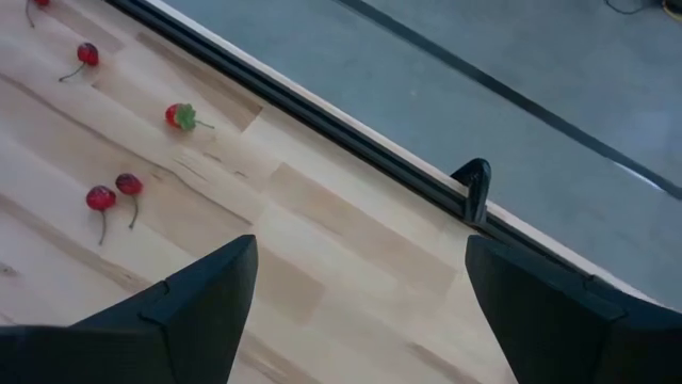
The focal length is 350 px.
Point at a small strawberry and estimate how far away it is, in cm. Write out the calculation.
Pixel: (179, 117)
Opposite edges: (189, 104), (189, 130)
Apparent span = 130 − 104 = 26 px
True span ≈ 2.8 cm
Depth = focal length × true span / apparent span = 350 × 2.8 / 26 = 37.7 cm
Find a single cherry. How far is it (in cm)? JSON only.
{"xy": [86, 56], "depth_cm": 36.6}
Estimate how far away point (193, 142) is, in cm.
37.0
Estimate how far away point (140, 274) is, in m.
0.32
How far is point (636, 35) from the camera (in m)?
1.95
